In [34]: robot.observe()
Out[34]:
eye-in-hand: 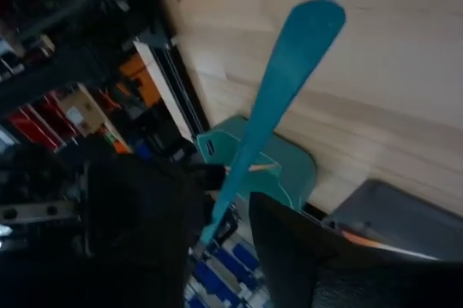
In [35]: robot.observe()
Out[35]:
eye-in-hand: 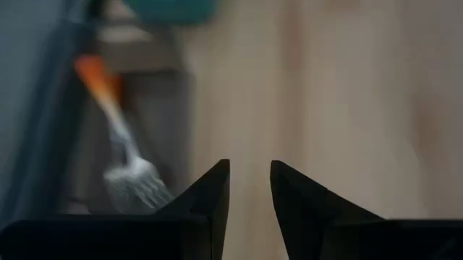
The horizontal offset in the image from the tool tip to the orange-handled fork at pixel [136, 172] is 104 mm left.
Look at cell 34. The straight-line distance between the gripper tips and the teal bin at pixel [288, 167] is 308 mm.
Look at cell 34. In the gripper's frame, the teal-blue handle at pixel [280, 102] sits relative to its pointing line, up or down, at 40 mm up.
